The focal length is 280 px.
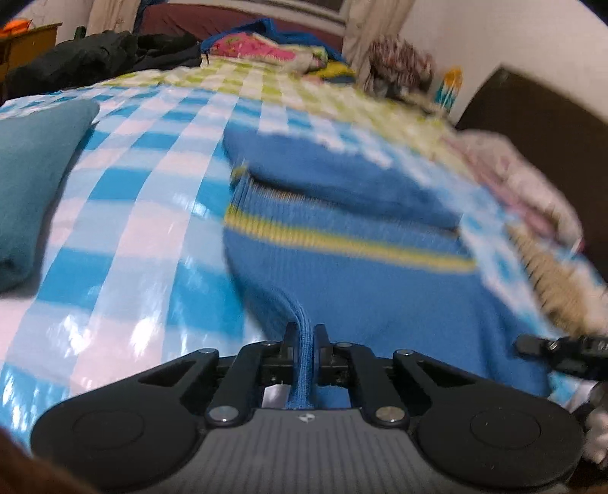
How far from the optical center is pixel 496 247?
440 mm

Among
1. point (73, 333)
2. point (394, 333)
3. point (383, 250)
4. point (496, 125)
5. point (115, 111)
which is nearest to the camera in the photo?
point (73, 333)

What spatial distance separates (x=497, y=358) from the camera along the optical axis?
0.742 feet

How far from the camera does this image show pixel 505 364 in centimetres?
21.7

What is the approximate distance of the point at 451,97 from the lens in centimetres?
158.6

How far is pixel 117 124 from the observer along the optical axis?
319mm

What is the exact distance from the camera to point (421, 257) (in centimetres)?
31.5

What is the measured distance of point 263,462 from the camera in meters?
0.045

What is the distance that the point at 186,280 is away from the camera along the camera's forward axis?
0.638 feet

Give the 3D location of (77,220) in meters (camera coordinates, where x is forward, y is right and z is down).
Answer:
(0.190, -0.205, -0.039)

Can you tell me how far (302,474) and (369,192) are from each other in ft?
1.053

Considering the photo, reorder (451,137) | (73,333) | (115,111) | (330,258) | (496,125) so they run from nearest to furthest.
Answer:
(73,333)
(330,258)
(115,111)
(451,137)
(496,125)

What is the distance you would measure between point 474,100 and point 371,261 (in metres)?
1.699

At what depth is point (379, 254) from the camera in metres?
0.289

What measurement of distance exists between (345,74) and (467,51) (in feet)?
3.178

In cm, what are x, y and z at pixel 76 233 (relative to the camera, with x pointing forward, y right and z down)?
(18.2, -19.6, -2.6)

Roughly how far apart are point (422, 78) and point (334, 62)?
694 mm

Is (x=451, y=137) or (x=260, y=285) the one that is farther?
(x=451, y=137)

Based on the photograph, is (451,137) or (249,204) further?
(451,137)

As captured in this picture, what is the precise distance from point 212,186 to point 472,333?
0.311m

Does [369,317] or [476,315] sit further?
[476,315]

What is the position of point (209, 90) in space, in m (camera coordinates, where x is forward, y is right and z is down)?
(0.545, -0.226, -0.408)

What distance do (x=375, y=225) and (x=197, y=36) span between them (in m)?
2.139
